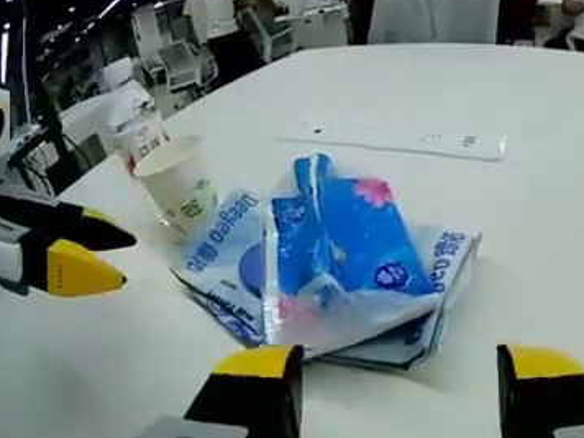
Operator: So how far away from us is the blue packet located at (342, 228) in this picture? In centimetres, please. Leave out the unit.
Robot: 23.3
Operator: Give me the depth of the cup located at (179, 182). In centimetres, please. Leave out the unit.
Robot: 29.5
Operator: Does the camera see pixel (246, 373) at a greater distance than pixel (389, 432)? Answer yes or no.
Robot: no
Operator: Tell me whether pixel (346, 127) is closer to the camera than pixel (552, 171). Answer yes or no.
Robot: no
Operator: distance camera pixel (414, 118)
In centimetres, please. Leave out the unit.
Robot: 42.7
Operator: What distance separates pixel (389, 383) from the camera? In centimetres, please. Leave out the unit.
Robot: 17.3
